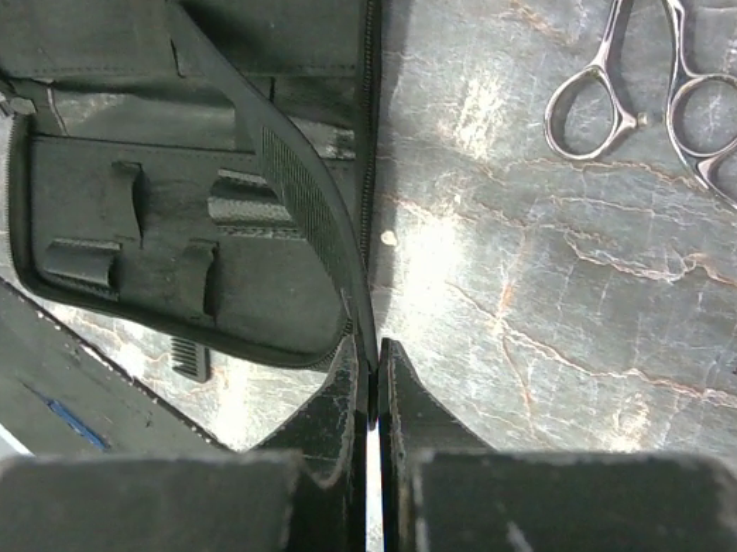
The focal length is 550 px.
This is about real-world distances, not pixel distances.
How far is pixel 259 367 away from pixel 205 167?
10.1 centimetres

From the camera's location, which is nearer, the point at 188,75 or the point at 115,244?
the point at 188,75

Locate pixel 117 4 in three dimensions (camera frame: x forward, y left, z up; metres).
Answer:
(0.251, 0.113, 0.123)

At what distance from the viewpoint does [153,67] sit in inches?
9.97

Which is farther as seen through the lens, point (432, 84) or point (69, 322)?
point (69, 322)

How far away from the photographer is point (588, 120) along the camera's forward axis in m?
0.181

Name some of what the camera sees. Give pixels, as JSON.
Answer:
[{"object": "slim toothed comb", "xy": [307, 204]}]

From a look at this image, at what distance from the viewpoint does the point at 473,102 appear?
199mm

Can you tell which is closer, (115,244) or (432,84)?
(432,84)

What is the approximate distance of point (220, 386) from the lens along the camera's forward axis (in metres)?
0.297

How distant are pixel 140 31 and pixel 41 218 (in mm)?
135

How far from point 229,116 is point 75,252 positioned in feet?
0.433

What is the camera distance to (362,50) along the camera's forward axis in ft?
0.697

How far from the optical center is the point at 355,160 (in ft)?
0.728

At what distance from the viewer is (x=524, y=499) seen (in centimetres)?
3.2

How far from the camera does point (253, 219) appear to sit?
24.6 centimetres

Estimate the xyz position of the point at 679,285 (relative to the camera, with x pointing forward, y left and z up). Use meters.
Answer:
(0.176, -0.101, -0.003)

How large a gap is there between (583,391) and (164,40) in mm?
229
